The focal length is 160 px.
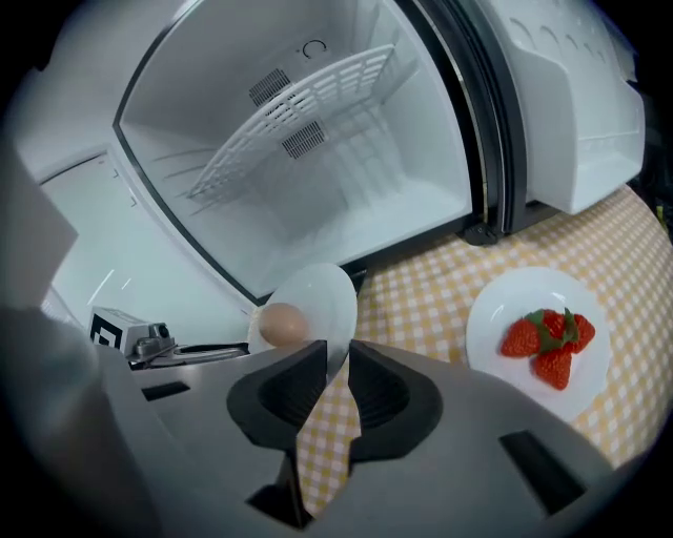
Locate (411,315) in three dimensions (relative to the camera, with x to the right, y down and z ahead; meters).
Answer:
(0.088, 0.061, 0.176)

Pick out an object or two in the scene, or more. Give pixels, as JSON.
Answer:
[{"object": "wire shelf", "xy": [299, 99]}]

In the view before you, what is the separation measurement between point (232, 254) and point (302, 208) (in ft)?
0.674

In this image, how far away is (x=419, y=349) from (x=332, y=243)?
0.657 ft

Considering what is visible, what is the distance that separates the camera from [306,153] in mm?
311

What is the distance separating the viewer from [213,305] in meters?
1.204

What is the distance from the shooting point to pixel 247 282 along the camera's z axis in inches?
10.90

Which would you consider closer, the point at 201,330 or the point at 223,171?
the point at 223,171

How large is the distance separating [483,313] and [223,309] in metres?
1.713

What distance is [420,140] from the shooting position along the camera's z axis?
0.615 feet

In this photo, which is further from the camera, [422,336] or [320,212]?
[320,212]

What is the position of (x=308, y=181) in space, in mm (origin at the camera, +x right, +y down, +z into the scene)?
(-69, -199, 349)

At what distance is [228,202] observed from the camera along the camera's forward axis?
11.16 inches

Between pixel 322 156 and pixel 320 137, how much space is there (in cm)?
4.2

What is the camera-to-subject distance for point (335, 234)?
28.6 centimetres

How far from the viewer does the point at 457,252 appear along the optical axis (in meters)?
0.195

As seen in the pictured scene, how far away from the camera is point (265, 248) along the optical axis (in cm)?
34.9

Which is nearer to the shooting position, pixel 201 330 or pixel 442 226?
pixel 442 226
